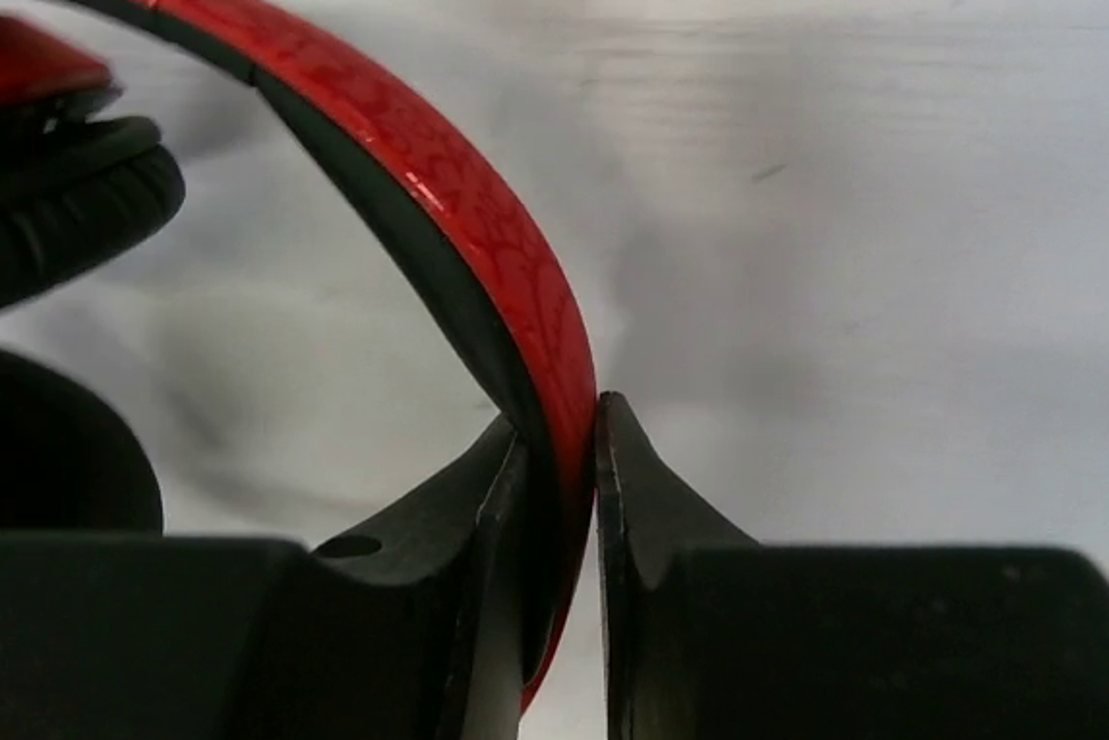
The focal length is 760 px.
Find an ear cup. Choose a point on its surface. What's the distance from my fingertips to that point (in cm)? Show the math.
Where the fingertips would meet: pixel (572, 408), depth ≈ 14.9 cm
Ear cup: pixel (72, 204), depth ≈ 12.7 cm
Ahead = object depth − fingertip depth = 12.7 − 14.9 = -2.2 cm
Right of the fingertips ≈ -8.4 cm
Down from the fingertips ≈ -3.7 cm
Distance = √(ahead² + right² + down²) = √((-2.2)² + (-8.4)² + (-3.7)²) = 9.4 cm
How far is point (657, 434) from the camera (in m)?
0.202
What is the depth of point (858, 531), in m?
0.197
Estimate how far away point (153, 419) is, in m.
0.238
